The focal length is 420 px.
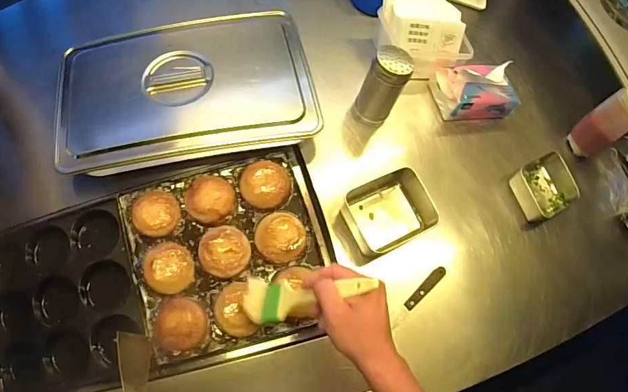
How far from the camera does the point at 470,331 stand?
0.651 meters

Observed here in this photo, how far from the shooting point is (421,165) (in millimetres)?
774

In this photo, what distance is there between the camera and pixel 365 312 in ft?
1.379

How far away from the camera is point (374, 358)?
40.1 cm

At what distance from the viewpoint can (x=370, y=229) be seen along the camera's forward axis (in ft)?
2.219

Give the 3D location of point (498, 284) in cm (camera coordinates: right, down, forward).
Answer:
(33.1, 13.7, 68.0)

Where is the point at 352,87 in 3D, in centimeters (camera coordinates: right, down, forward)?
(8.5, -22.5, 84.7)

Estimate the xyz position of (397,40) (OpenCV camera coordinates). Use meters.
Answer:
(0.161, -0.288, 0.728)

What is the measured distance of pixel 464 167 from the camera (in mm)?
756

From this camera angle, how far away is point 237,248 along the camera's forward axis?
588 mm

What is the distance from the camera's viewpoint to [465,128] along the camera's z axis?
0.785 meters

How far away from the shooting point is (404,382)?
0.390m
